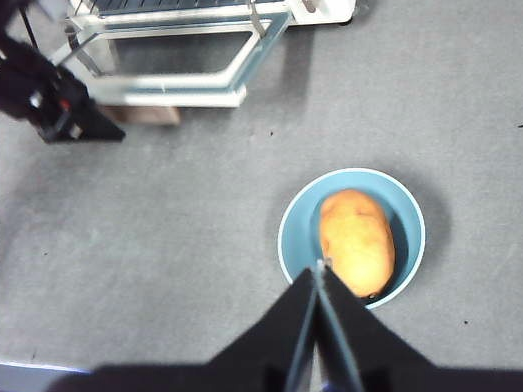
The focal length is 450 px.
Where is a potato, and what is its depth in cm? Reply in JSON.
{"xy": [357, 240], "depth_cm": 34.9}
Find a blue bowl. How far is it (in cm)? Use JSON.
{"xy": [409, 223], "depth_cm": 37.1}
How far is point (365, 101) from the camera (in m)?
0.47
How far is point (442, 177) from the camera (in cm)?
41.9
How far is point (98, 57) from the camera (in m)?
0.58
